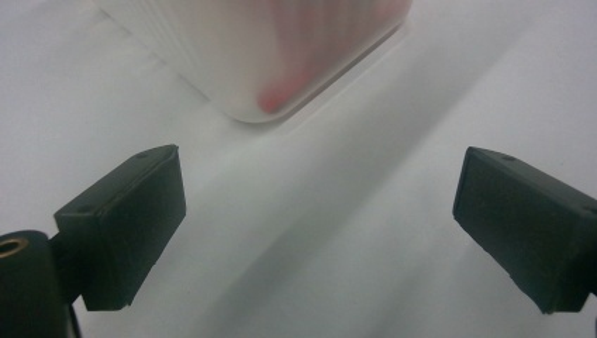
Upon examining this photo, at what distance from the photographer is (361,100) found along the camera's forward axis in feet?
0.53

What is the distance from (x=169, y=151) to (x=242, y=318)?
0.216 feet

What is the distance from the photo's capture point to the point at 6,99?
0.20 metres

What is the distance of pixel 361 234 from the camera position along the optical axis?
12.3 cm

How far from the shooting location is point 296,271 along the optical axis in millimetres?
118

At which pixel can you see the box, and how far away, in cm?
(282, 64), 12.3 cm

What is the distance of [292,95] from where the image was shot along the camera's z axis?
0.14m

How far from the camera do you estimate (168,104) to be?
176mm

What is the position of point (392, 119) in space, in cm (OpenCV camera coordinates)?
(4.6, -2.5, 15.2)

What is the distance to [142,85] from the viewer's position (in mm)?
188

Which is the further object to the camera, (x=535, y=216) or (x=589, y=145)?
(x=589, y=145)

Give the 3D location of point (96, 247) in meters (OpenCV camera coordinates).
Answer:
(-0.042, 0.016, 0.063)

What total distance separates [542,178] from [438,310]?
59 millimetres

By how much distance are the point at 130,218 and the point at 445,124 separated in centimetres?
13.7

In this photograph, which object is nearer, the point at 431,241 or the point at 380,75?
the point at 431,241

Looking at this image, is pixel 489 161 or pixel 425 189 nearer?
pixel 489 161

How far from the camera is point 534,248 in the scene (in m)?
0.07

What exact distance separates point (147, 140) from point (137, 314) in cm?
8.8
